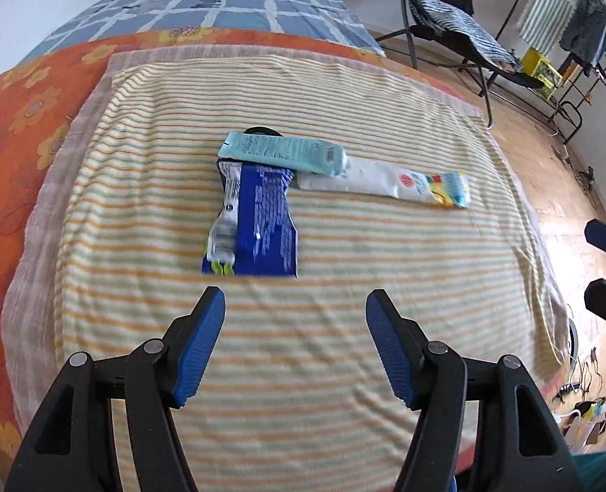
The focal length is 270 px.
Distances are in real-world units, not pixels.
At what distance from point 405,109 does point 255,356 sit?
13.36 inches

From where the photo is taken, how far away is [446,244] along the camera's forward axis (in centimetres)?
23.8

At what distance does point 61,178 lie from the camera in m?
0.17

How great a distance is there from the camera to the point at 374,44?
48.4 centimetres

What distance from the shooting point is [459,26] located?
0.71 m

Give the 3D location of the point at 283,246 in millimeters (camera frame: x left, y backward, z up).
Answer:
(14, -191, -1)

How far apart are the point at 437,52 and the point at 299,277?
6.559 ft

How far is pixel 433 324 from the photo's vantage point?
200mm

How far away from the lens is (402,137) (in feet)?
0.95

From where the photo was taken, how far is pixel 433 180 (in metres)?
0.25

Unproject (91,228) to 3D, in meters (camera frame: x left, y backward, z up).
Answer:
(0.161, -0.162, 0.010)

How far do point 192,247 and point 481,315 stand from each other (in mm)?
259

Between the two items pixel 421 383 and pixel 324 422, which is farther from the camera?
pixel 324 422

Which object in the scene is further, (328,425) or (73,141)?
(73,141)

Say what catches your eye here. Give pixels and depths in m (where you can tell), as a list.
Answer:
- pale teal packet [283,152]: 0.208 m
- dark blue wrapper [263,221]: 0.186 m
- clothes rack [576,32]
- striped yellow towel [337,343]: 0.178 m

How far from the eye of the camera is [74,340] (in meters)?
0.13

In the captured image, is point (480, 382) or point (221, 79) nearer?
point (480, 382)

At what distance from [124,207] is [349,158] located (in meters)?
0.20
